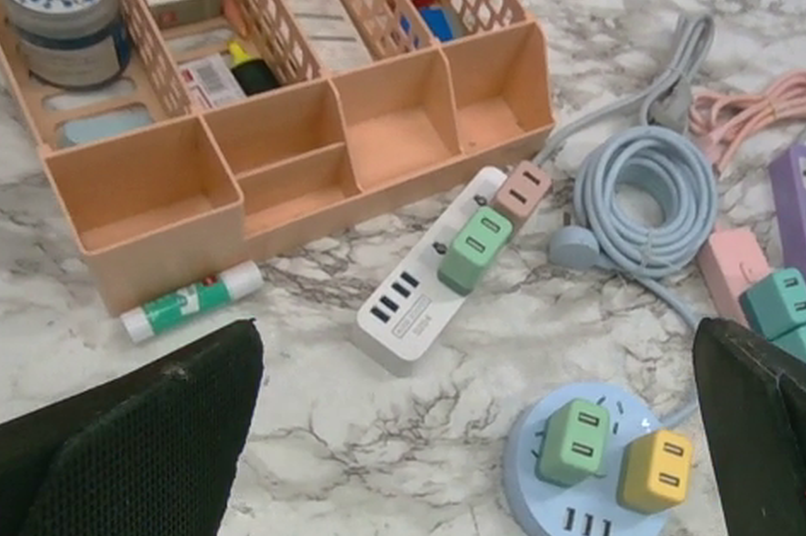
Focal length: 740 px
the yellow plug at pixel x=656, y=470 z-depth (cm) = 42.2
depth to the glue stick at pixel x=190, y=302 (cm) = 44.0
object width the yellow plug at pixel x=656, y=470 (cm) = 4.2
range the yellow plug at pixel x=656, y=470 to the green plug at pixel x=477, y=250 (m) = 0.165
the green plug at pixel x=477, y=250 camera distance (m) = 0.452
